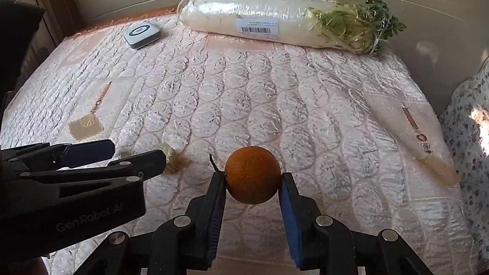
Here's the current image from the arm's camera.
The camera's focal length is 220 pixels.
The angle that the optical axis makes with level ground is 53°.
